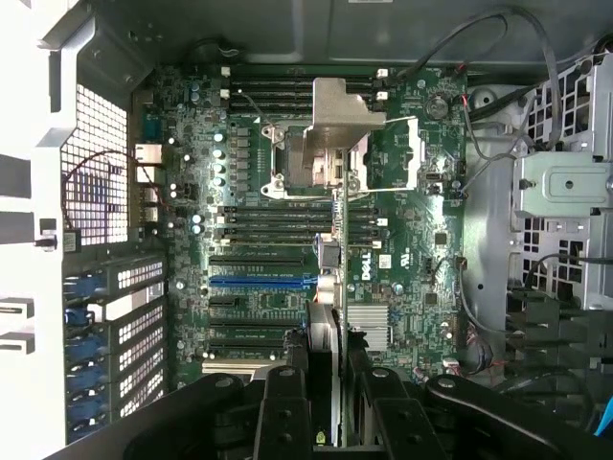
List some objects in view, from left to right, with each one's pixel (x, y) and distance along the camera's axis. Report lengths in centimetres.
blue expansion slot: [75, 316]; 24.5 cm
blue expansion slot: [75, 434]; 24.1 cm
blue expansion slot: [77, 350]; 24.0 cm
blue expansion slot: [81, 379]; 24.3 cm
blue expansion slot: [86, 286]; 24.5 cm
blue expansion slot: [88, 406]; 24.7 cm
blue expansion slot: [220, 281]; 35.2 cm
green computer motherboard: [243, 220]; 35.5 cm
black cable: [471, 21]; 26.4 cm
black cable: [476, 115]; 36.3 cm
black cable: [512, 384]; 26.9 cm

